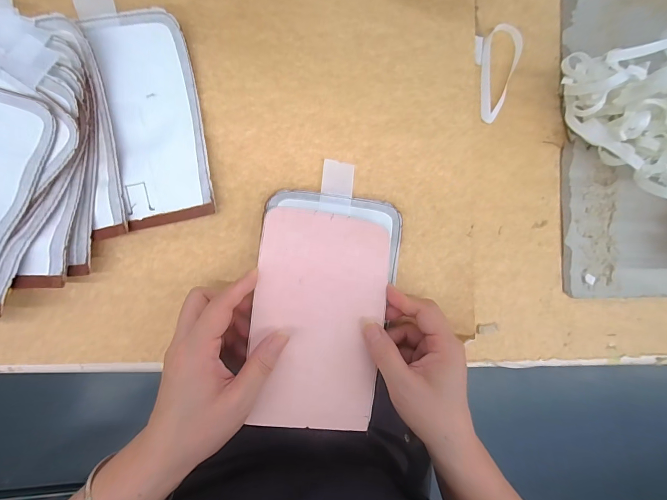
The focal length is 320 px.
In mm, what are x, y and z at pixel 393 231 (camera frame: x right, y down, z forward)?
(59, -19, 321)

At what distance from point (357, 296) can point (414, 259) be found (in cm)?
8.0

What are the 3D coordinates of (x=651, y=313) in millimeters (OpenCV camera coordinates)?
(361, 72, 368)

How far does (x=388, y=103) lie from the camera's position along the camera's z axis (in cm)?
32.4

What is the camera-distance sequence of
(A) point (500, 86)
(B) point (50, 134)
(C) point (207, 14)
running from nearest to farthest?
(B) point (50, 134) < (C) point (207, 14) < (A) point (500, 86)

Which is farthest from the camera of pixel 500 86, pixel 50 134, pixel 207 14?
pixel 500 86

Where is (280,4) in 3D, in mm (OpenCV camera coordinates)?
(-51, -236, 312)

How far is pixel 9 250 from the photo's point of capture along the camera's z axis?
239mm

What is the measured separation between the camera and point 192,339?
22.8cm

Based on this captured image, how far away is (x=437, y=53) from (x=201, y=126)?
9.69 inches

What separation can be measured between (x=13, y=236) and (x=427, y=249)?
0.344 m

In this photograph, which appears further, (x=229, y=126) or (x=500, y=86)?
(x=500, y=86)

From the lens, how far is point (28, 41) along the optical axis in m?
0.255

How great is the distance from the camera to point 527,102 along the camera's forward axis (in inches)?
13.87

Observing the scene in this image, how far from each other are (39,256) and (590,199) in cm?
53.0

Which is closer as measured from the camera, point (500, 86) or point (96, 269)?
point (96, 269)

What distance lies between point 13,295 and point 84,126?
0.490 feet

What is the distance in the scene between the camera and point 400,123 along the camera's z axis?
1.076 ft

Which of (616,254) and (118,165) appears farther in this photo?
(616,254)

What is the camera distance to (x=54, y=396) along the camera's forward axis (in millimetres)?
1359

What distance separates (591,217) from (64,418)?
1849 millimetres

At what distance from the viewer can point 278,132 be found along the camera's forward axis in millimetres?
309

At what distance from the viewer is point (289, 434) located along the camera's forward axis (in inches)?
13.09
